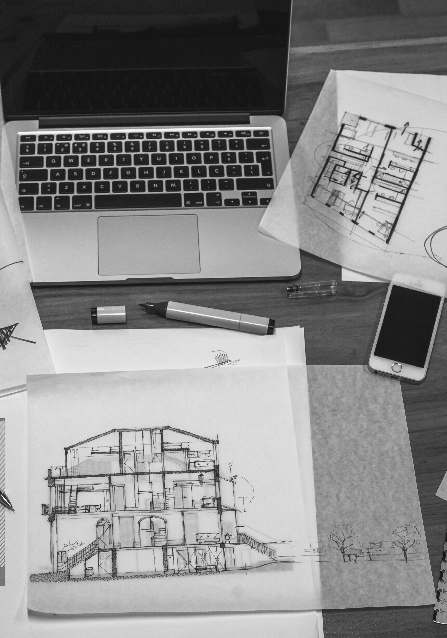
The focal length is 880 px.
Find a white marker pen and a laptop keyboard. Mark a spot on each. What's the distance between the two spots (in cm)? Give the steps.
White marker pen: pixel (211, 316), depth ≈ 92.1 cm
Laptop keyboard: pixel (144, 169), depth ≈ 98.4 cm
Gap in the image plane ≈ 18.1 cm
Depth gap = 98.4 - 92.1 = 6.3 cm
Total distance = sqrt(gap in the image plane^2 + depth gap^2) = sqrt(18.1^2 + 6.3^2) = 19.2 cm
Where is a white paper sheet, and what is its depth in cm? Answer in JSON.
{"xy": [185, 420], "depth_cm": 88.3}
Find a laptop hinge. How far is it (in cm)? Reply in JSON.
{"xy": [148, 120], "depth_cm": 101.3}
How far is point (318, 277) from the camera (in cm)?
95.5
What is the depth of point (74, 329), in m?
0.92
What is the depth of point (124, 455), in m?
0.87
